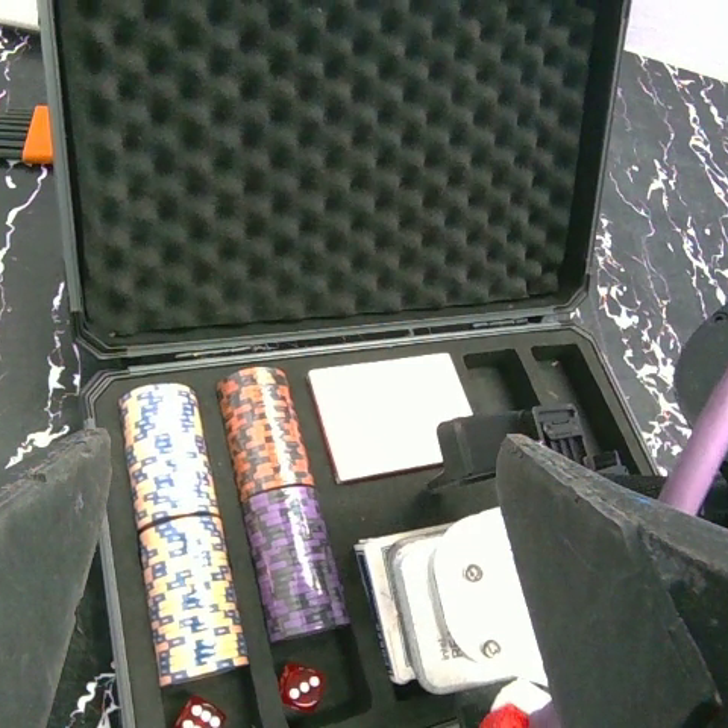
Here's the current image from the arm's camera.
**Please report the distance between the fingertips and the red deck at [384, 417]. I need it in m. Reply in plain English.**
Roughly 0.218 m.

